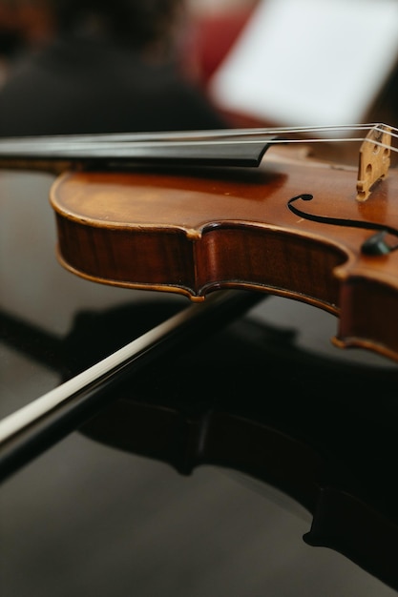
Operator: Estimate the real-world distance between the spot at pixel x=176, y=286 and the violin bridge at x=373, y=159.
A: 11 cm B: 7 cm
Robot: A
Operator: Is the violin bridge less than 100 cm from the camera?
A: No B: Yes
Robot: B
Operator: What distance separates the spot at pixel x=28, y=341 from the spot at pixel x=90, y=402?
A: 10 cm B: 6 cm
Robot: B
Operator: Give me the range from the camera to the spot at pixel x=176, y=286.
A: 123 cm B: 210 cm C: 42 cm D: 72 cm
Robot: C
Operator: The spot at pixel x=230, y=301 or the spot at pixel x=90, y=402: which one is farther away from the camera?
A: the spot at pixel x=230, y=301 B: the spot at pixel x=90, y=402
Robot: A
